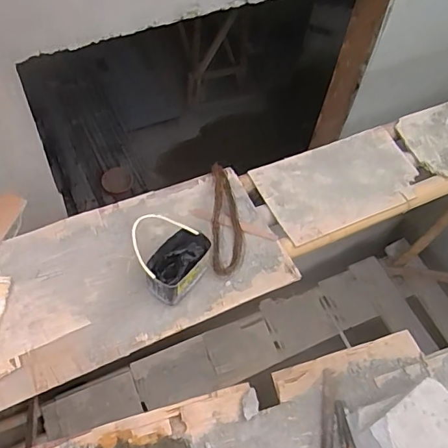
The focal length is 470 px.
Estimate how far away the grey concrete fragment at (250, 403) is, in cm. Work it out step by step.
Edge pixels: (249, 387), (252, 417)
Real size ≈ 7.9 cm
Size in the image = √((252 − 249)² + (417 − 387)²) = 30 px
Distance from the camera = focal length × real size ÷ size in the image = 470 × 7.9 ÷ 30 = 123.8 cm
